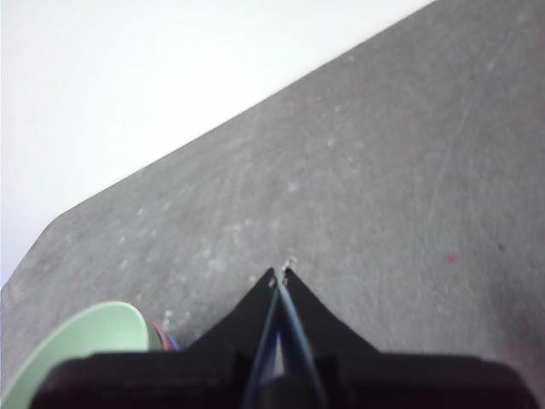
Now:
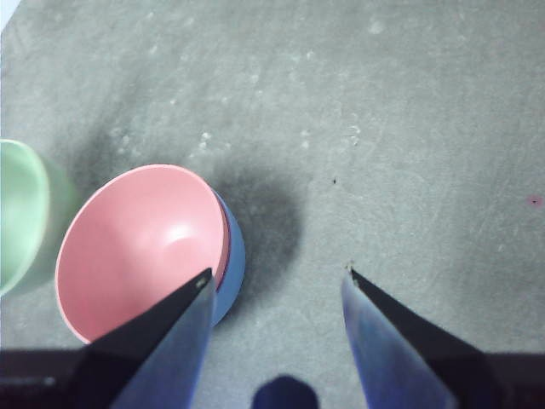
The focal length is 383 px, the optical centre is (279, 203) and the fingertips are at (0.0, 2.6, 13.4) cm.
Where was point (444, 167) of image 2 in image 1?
[370, 261]
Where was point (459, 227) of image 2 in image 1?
[398, 305]
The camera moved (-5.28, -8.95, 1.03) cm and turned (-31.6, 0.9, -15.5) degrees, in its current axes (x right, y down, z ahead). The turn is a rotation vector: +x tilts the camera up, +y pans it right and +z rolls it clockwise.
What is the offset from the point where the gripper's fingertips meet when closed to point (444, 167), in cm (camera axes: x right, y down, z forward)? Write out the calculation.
In image 1: (370, 261)
Lens distortion: small
Corrected for the turn = (370, 261) rotated by (31.6, -0.9, 15.5) degrees = (379, 68)
Disparity in y = 68 - 167 = -99 px
Pixels from centre = 68 - 203 = -135 px
Depth = (focal length * move down - pixels from centre * move ahead) / disparity = (383 * (-8.95) - (-135) * 1.03) / (-99) = (-3427.85 - (-139.05)) / (-99) = -3288.8 / (-99) = 33.2 cm
Right of the camera = (x - centre x) * depth / focal length = (444 - 279) * 33.2 / 383 = 14.3 cm
Down from the camera = (y - centre y) * depth / focal length = (167 - 203) * 33.2 / 383 = -3.1 cm
From the fingertips = (right, down, depth) - fingertips = (14.3, -3.1, 33.2) - (0.0, 2.6, 13.4) = (14.3, -5.7, 19.8) cm
Between the fingers? no
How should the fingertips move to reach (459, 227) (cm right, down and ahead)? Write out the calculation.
In image 1: (398, 305)
Lens distortion: small
Corrected for the turn = (398, 305) rotated by (31.6, -0.9, 15.5) degrees = (388, 119)
Disparity in y = 119 - 227 = -108 px
Pixels from centre = 119 - 203 = -84 px
Depth = (focal length * move down - pixels from centre * move ahead) / disparity = (383 * (-8.95) - (-84) * 1.03) / (-108) = (-3427.85 - (-86.52)) / (-108) = -3341.33 / (-108) = 30.9 cm
Right of the camera = (x - centre x) * depth / focal length = (459 - 279) * 30.9 / 383 = 14.5 cm
Down from the camera = (y - centre y) * depth / focal length = (227 - 203) * 30.9 / 383 = 1.9 cm
From the fingertips = (right, down, depth) - fingertips = (14.5, 1.9, 30.9) - (0.0, 2.6, 13.4) = (14.5, -0.7, 17.5) cm
Between the fingers? no
